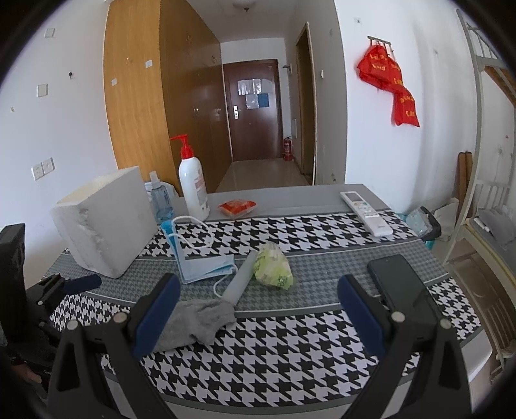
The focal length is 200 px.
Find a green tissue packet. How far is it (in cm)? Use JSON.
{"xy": [271, 268], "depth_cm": 25.8}
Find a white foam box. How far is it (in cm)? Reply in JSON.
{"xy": [104, 221], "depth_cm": 26.1}
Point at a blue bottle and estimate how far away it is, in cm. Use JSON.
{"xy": [162, 205], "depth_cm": 45.3}
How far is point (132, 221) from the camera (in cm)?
33.6
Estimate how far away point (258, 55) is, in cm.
273.8
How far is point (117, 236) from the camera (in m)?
0.29
